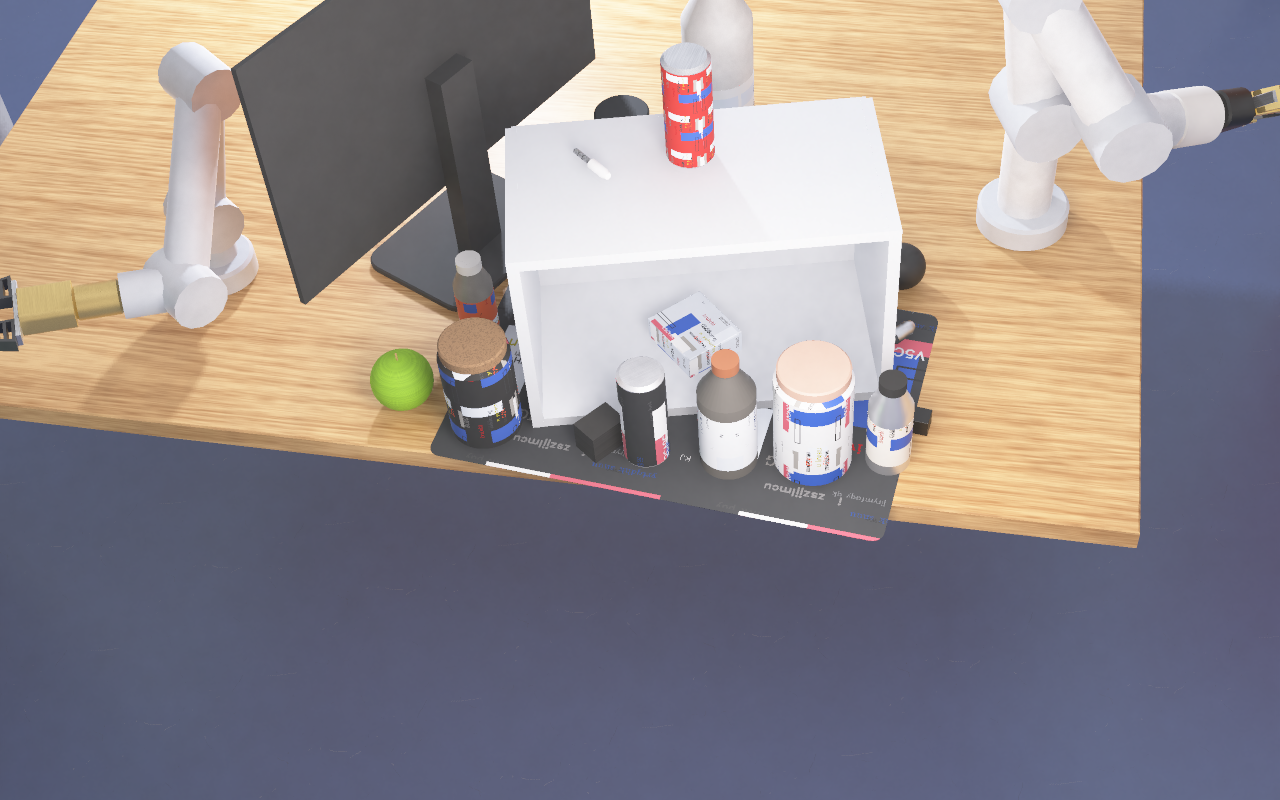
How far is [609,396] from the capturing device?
1.986 meters

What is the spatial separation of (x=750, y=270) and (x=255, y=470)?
1166 mm

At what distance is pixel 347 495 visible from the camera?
2872mm

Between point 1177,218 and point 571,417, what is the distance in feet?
5.444

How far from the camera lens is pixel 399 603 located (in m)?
2.719

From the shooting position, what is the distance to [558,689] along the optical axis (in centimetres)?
259.6

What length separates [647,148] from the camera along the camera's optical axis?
6.203 ft

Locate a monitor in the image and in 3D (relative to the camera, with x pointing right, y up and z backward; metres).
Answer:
(401, 129), at (-0.274, 0.311, -1.979)

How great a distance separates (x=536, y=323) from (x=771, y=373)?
27.8 centimetres

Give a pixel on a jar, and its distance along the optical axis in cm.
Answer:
(479, 383), 187.4 cm

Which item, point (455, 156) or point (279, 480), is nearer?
point (455, 156)

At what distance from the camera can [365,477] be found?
2.896 m

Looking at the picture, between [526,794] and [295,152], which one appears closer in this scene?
[295,152]

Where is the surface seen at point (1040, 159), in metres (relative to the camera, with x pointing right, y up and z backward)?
(0.470, 0.282, -2.016)

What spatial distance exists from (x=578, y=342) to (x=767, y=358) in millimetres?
226

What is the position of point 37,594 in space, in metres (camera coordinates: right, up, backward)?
(-0.973, -0.314, -2.777)

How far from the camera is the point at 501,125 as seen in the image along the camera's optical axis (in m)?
2.136

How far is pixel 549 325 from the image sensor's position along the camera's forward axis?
2068 mm

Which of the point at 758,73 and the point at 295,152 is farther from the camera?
the point at 758,73
